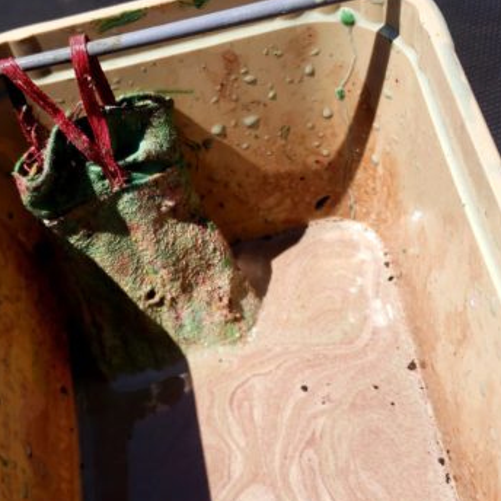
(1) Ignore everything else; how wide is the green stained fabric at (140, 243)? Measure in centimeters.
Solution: Something like 4 cm.
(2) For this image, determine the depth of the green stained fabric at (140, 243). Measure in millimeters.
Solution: Approximately 288 mm.
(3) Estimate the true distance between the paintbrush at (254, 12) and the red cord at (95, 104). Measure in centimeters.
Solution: approx 5 cm
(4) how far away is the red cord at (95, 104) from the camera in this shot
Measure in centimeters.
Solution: The red cord at (95, 104) sits about 26 cm away.
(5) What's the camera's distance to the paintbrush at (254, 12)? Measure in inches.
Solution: 10 in from the camera.
